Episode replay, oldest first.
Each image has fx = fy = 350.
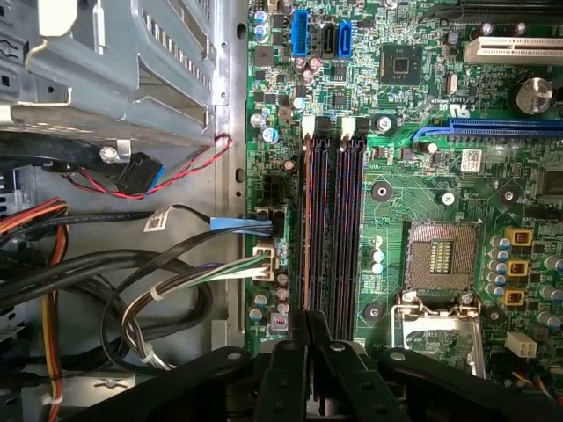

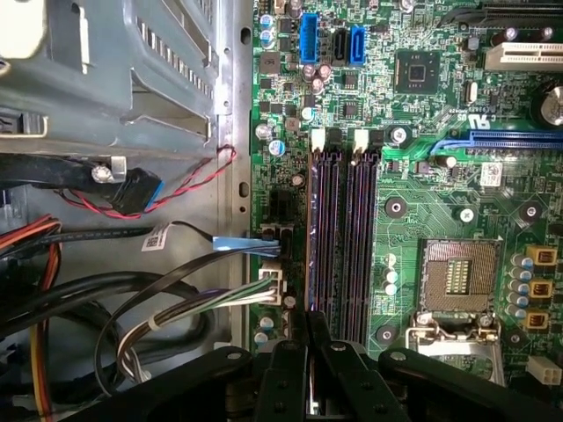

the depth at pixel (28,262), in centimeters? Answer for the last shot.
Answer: About 20.9 centimeters.
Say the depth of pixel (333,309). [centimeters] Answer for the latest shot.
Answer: About 19.5 centimeters.
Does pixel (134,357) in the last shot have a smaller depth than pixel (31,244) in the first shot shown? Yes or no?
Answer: Yes.
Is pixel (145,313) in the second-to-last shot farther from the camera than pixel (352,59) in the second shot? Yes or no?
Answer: Yes.
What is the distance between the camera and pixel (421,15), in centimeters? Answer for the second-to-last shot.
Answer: About 19.0 centimeters.
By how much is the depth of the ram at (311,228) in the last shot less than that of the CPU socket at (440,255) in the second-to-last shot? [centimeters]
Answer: 3.0 centimeters.
